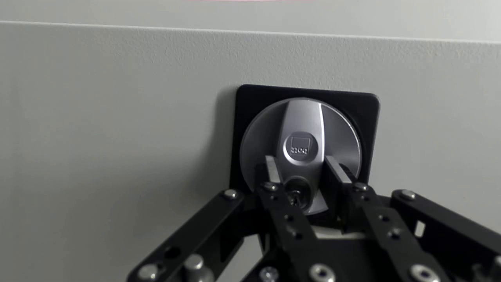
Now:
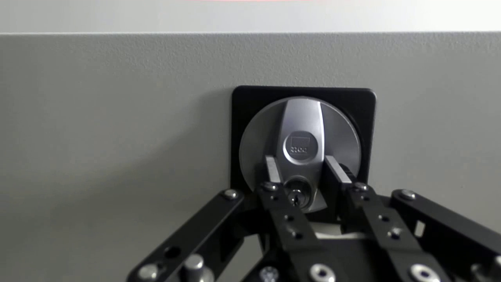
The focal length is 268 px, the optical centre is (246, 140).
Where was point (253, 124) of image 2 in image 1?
moved
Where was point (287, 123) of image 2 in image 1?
moved
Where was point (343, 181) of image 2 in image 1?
moved
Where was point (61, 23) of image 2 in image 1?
out of view
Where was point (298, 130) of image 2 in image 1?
moved
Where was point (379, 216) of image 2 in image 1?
on the gripper
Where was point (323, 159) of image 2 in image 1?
moved
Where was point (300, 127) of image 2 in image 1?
moved
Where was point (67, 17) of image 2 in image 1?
out of view
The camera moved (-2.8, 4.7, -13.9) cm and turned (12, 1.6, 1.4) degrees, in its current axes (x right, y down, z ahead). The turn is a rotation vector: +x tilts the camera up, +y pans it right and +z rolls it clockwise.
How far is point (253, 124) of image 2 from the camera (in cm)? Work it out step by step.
Match in image 1: it moved, so can't triangulate
Depth by eye ≈ 17.9 cm
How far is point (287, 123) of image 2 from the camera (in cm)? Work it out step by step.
Match in image 1: it moved, so can't triangulate
Depth by eye ≈ 17.0 cm
